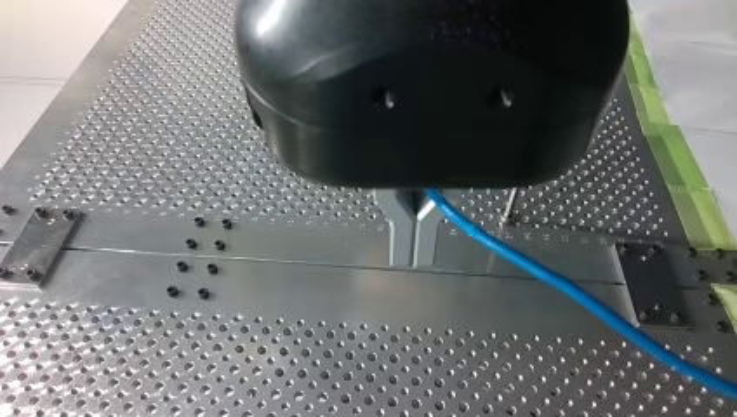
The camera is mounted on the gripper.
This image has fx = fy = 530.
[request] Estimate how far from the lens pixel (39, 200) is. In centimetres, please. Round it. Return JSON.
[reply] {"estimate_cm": 59}
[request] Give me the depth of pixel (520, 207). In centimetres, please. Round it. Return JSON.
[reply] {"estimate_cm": 60}
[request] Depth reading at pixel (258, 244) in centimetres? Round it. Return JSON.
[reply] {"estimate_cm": 56}
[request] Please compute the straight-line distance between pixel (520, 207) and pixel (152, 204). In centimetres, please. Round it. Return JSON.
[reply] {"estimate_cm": 42}
